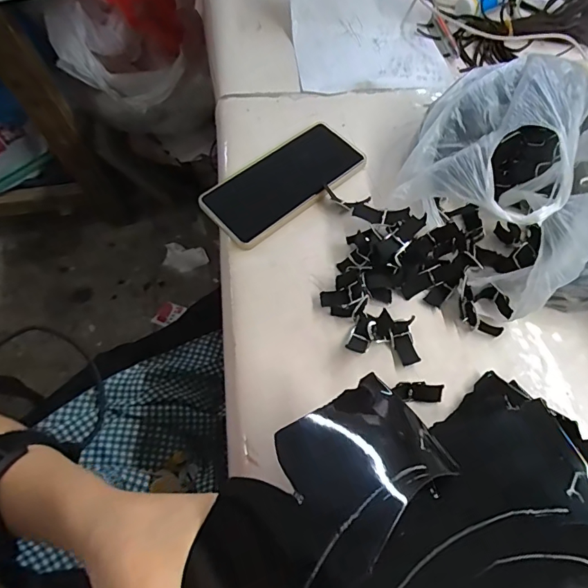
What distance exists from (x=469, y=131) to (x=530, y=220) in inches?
4.27

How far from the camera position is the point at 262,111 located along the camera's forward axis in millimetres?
479

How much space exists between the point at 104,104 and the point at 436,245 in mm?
937

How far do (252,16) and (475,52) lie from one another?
12.23 inches

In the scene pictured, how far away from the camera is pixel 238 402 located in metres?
0.350

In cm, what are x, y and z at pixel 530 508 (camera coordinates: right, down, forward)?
(13.6, 12.2, 24.5)

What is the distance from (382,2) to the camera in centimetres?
53.2

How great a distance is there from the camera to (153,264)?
1.177m

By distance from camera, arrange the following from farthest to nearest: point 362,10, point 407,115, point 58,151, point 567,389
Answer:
point 58,151 → point 362,10 → point 407,115 → point 567,389

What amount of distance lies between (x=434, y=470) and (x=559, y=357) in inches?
7.45

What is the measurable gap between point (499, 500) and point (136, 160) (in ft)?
3.591

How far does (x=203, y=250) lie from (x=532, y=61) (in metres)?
0.952

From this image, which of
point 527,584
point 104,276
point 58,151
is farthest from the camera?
point 104,276

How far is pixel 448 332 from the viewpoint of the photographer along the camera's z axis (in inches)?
14.45

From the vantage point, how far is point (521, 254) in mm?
363

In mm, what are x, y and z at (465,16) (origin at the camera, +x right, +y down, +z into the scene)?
(226, -366, 526)

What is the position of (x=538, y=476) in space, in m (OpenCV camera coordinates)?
(0.146, 0.108, 0.252)

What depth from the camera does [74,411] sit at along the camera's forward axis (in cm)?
46.4

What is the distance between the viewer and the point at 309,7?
20.97 inches

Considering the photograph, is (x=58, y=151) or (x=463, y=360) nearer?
(x=463, y=360)

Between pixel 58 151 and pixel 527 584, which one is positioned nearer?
pixel 527 584

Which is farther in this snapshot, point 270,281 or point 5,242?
point 5,242

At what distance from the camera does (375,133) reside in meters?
0.468
